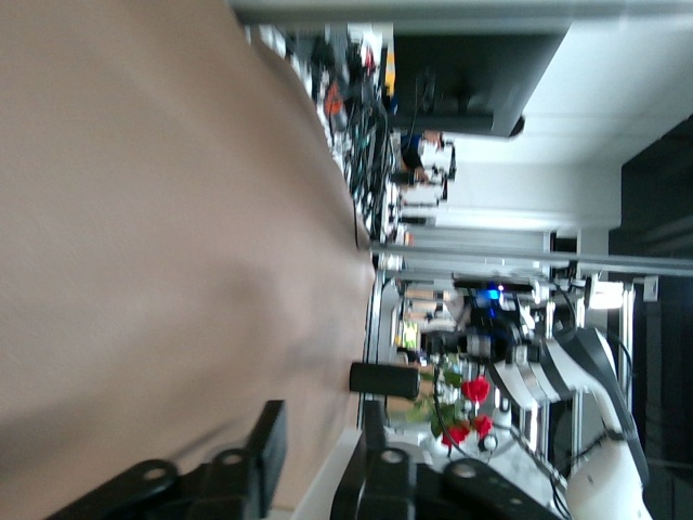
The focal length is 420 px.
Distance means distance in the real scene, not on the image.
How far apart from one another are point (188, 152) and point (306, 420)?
571 millimetres

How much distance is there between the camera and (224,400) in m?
0.42

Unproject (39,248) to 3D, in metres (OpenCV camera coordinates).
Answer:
(-0.143, -0.007, 0.192)

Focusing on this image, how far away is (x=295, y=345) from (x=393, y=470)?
0.56 metres

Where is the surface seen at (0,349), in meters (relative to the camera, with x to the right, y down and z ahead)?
(-0.148, 0.036, 0.176)

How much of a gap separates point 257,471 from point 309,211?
0.59 metres

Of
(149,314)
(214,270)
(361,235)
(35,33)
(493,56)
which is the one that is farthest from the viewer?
(361,235)

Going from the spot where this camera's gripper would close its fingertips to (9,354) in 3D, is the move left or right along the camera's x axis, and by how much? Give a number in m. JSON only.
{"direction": "left", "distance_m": 0.137}

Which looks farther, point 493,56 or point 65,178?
point 493,56

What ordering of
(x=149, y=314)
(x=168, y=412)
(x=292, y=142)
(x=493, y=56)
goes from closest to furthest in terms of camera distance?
(x=149, y=314) < (x=168, y=412) < (x=292, y=142) < (x=493, y=56)

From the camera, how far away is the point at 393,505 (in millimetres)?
89

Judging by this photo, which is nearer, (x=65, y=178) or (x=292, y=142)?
(x=65, y=178)

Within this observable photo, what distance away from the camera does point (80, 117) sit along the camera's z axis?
0.692 feet

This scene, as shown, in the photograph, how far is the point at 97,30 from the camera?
218 mm

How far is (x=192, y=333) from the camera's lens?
34.6 centimetres

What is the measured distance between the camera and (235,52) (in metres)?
0.38

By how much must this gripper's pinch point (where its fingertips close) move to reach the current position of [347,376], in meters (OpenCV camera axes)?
(0.002, 0.250, 1.010)

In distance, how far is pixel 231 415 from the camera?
1.438 feet

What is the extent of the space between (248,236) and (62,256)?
0.809ft

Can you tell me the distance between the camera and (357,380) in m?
1.20

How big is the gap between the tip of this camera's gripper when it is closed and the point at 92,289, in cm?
15.3

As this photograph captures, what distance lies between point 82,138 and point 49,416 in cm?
14.0

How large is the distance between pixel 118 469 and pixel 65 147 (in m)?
0.19

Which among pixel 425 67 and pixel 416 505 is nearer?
pixel 416 505

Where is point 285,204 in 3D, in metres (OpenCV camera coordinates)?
(-0.086, -0.081, 0.561)

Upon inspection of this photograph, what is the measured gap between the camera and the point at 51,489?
20.9cm

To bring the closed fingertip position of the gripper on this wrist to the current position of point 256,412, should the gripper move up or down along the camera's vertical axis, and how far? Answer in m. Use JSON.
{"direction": "down", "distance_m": 0.118}
